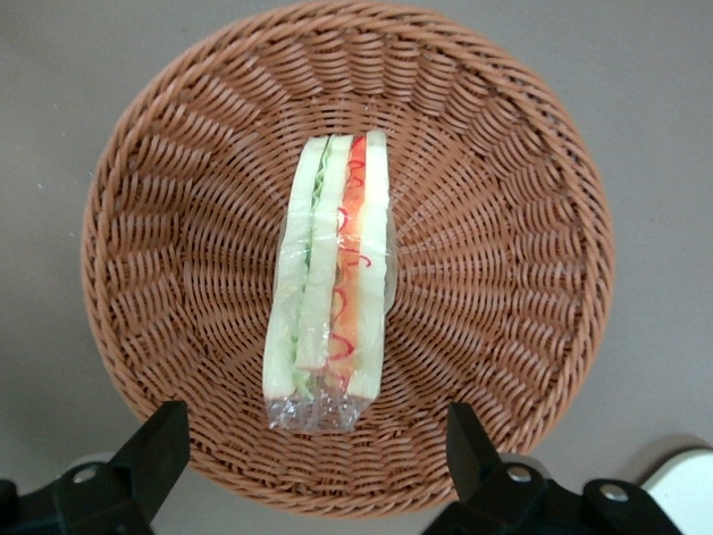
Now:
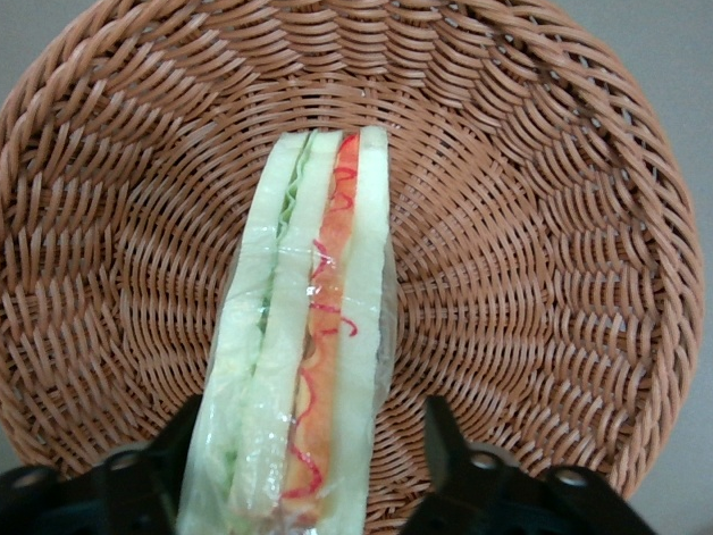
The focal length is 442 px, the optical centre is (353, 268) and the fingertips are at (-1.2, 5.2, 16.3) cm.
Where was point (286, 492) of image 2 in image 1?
[331, 356]
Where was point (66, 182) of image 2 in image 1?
[152, 178]
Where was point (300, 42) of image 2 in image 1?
[321, 73]
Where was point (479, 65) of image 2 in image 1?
[448, 85]
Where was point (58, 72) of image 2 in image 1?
[158, 99]
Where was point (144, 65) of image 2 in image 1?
[213, 92]
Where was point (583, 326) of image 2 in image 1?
[536, 275]
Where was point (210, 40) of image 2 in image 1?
[259, 73]
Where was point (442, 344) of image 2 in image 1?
[432, 293]
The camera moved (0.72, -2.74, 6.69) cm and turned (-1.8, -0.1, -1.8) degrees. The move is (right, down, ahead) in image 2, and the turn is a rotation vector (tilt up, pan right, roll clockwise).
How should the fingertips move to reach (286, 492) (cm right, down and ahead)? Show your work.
In image 1: (331, 356)
Lens distortion: small
Without the rotation = (331, 356) rotated by (1.8, 0.1, 1.8) degrees = (329, 341)
Parallax in y = 341 − 492 = -151 px
Pixels from centre = 341 − 268 = 73 px
Depth = (focal length × move down − pixels from centre × move ahead) / parallax = (442 × (-2.74) − 73 × 6.69) / (-151) = (-1211.08 − 488.37) / (-151) = -1699.45 / (-151) = 11.3 cm
Right of the camera = (x − centre x) × depth / focal length = (286 − 353) × 11.3 / 442 = -1.7 cm
Down from the camera = (y − centre y) × depth / focal length = (492 − 268) × 11.3 / 442 = 5.7 cm
Offset = (right, down, depth) − fingertips = (-1.7, 5.7, 11.3) − (-1.2, 5.2, 16.3) = (-0.5, 0.5, -5.0) cm
Is that point where the fingertips would close? no
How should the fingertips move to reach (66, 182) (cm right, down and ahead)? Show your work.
In image 1: (152, 178)
Lens distortion: small
Without the rotation = (152, 178) rotated by (1.8, 0.1, 1.8) degrees = (155, 157)
Parallax in x = 155 − 66 = 89 px
Pixels from centre = 155 − 353 = -198 px
Depth = (focal length × move right − pixels from centre × move ahead) / parallax = (442 × 0.72 − (-198) × 6.69) / 89 = (318.24 − (-1324.62)) / 89 = 1642.86 / 89 = 18.5 cm
Right of the camera ≈ -12.2 cm
Down from the camera ≈ -3.6 cm
Offset = (right, down, depth) − fingertips = (-12.2, -3.6, 18.5) − (-1.2, 5.2, 16.3) = (-11.0, -8.8, 2.2) cm
Is that point where the fingertips would close? no
